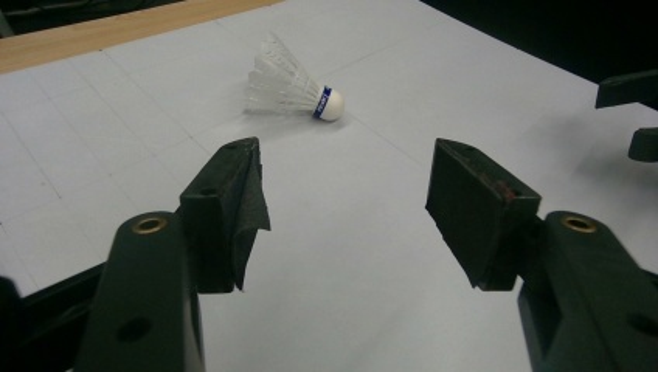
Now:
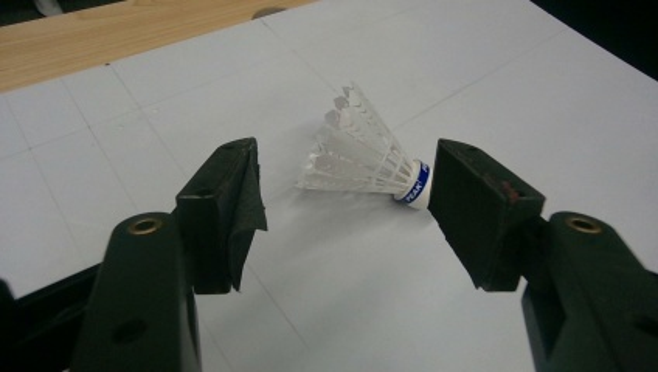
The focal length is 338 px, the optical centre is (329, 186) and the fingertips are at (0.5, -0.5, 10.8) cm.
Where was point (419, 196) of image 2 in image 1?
[327, 106]
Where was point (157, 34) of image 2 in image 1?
[136, 36]
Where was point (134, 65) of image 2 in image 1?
[121, 50]
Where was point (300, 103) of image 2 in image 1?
[244, 68]
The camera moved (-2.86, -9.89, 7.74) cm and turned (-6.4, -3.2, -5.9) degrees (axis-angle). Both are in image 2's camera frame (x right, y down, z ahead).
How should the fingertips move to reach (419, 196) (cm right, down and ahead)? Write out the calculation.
Same point in image 1: (327, 106)
Lens distortion: small
Corrected for the turn = (327, 106) rotated by (6.4, 3.2, 5.9) degrees = (357, 66)
Disparity in y = 66 − 196 = -130 px
Pixels from centre = 66 − 186 = -120 px
Depth = (focal length × move down − pixels from centre × move ahead) ÷ disparity = (338 × (-9.89) − (-120) × 7.74) ÷ (-130) = (-3342.82 − (-928.8)) ÷ (-130) = -2414.02 ÷ (-130) = 18.6 cm
Right of the camera = (x − centre x) × depth ÷ focal length = (419 − 329) × 18.6 ÷ 338 = 5.0 cm
Down from the camera = (y − centre y) × depth ÷ focal length = (196 − 186) × 18.6 ÷ 338 = 0.6 cm
From the fingertips = (right, down, depth) − fingertips = (5.0, 0.6, 18.6) − (0.5, -0.5, 10.8) = (4.5, 1.1, 7.8) cm
Would closing now pinch that exact spot? no
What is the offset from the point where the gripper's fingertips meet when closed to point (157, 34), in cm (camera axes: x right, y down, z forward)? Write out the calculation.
Same point in image 1: (136, 36)
Lens distortion: small
Corrected for the turn = (136, 36) rotated by (6.4, 3.2, 5.9) degrees = (168, -26)
Disparity in y = -26 − 34 = -60 px
Pixels from centre = -26 − 186 = -212 px
Depth = (focal length × move down − pixels from centre × move ahead) ÷ disparity = (338 × (-9.89) − (-212) × 7.74) ÷ (-60) = (-3342.82 − (-1640.88)) ÷ (-60) = -1701.94 ÷ (-60) = 28.4 cm
Right of the camera ≈ -14.7 cm
Down from the camera ≈ -12.8 cm
From the fingertips = (right, down, depth) − fingertips = (-14.7, -12.8, 28.4) − (0.5, -0.5, 10.8) = (-15.2, -12.3, 17.6) cm
Would closing now pinch that exact spot? no
